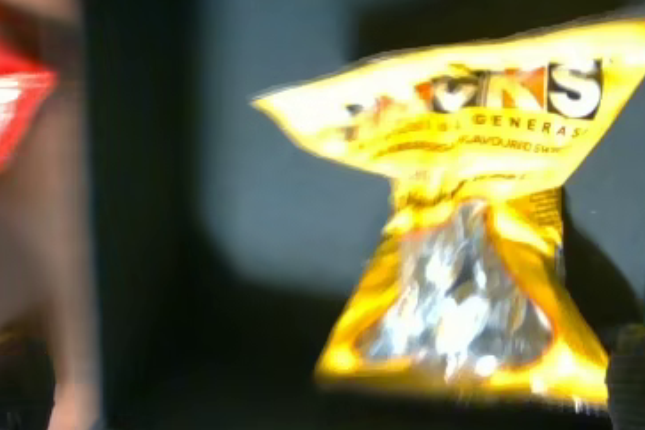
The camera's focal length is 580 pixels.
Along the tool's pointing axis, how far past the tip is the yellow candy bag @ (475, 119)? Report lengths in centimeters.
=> 9.6
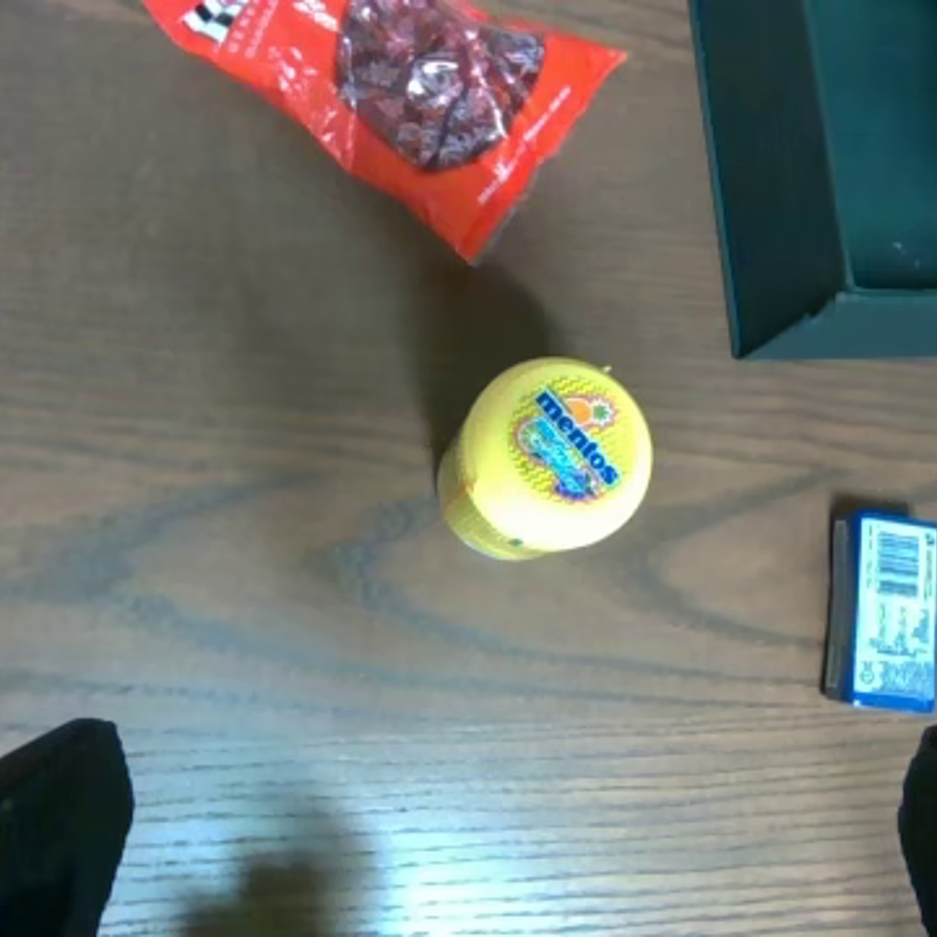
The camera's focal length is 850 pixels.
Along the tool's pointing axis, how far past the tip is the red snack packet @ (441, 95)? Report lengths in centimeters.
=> 27.8
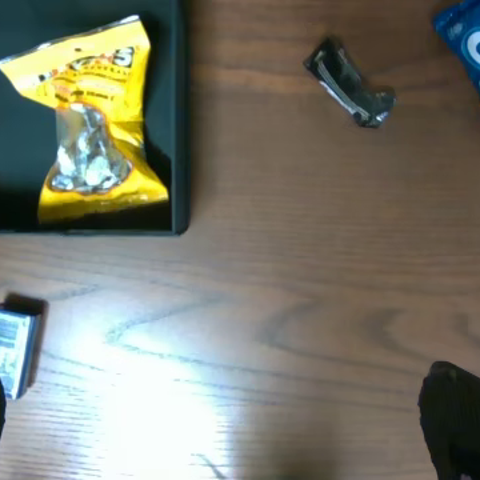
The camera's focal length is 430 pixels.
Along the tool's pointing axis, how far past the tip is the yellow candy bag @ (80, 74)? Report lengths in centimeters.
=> 28.1
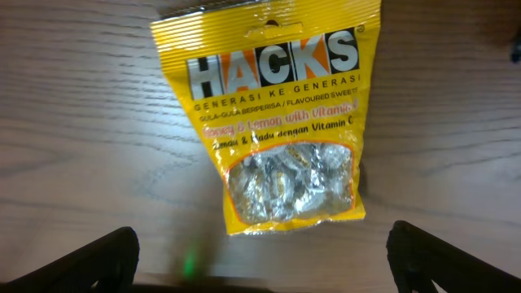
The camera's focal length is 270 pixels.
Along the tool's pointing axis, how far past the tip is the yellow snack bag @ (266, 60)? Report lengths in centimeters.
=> 6.6
